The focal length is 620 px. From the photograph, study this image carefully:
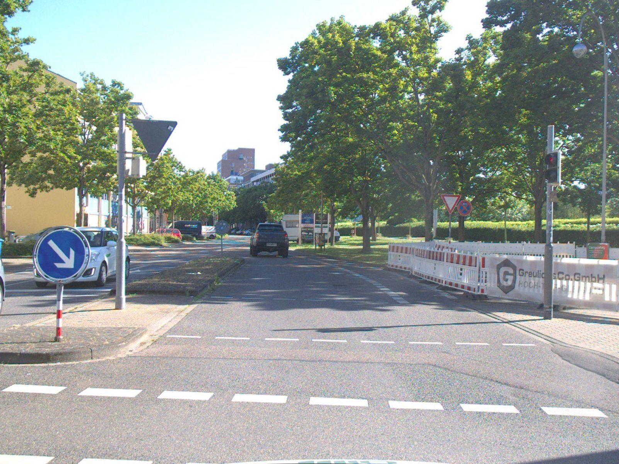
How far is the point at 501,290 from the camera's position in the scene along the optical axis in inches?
589

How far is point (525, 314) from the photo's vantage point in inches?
465

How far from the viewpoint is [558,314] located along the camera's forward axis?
11.8 meters

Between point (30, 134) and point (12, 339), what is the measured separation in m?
24.8

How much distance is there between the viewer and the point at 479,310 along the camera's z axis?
40.9ft

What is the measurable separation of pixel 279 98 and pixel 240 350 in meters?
32.3

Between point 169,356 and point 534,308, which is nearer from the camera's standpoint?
point 169,356

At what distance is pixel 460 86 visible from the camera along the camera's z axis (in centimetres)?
2542

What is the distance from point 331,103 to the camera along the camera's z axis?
92.5 feet

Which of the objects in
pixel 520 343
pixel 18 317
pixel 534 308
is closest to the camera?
pixel 520 343

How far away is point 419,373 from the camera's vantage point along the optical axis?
670cm

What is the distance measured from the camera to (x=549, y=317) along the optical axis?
10954mm

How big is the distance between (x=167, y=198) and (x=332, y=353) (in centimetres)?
6022

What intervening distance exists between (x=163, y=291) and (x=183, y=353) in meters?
6.54

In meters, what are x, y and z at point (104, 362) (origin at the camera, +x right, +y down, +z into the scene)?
(-2.28, 1.39, 6.98)

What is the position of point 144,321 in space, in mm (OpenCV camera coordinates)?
(-2615, 1354, 9956)

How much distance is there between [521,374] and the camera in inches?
268

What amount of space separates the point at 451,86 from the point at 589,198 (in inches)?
893

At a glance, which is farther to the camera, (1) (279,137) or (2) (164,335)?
(1) (279,137)

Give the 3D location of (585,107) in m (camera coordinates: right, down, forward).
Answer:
(10.21, -4.38, 22.96)

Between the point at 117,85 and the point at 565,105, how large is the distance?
2973 cm

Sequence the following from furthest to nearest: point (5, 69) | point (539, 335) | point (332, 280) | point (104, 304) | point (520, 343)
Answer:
point (5, 69), point (332, 280), point (104, 304), point (539, 335), point (520, 343)

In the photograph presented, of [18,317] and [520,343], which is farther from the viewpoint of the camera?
[18,317]
